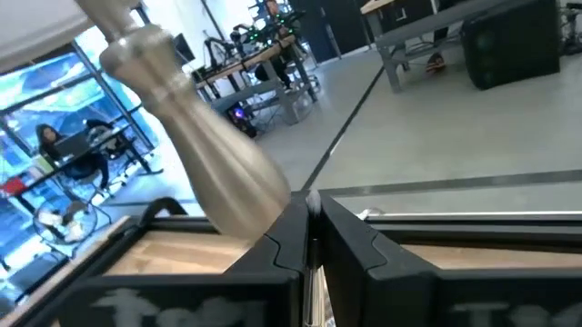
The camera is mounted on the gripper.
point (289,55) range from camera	3.413 meters
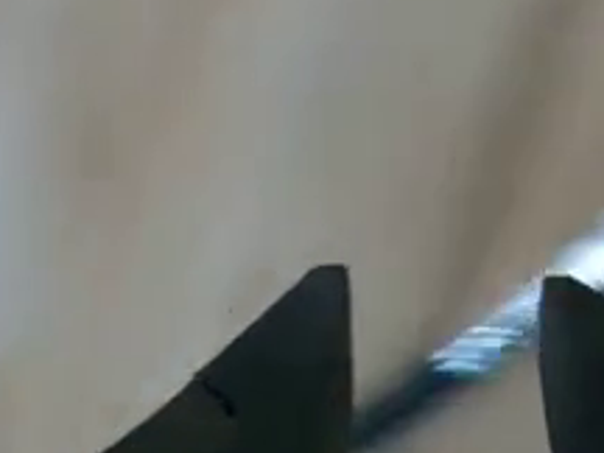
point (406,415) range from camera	0.140 meters
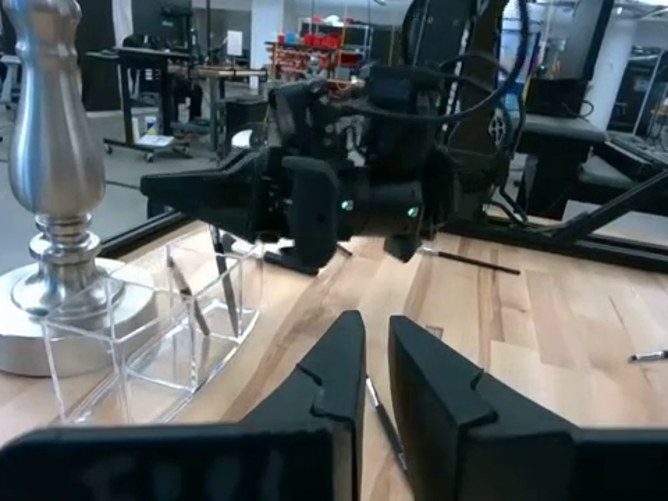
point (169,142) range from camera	4.201 meters
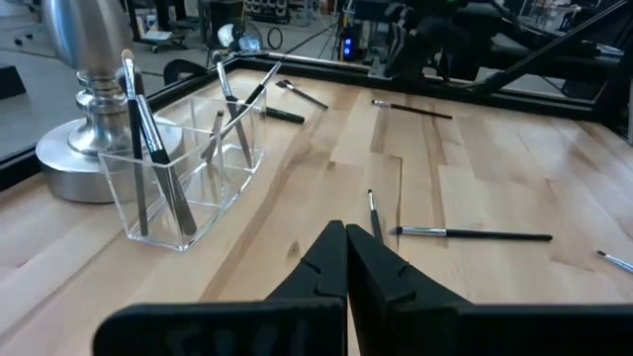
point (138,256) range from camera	0.241 meters
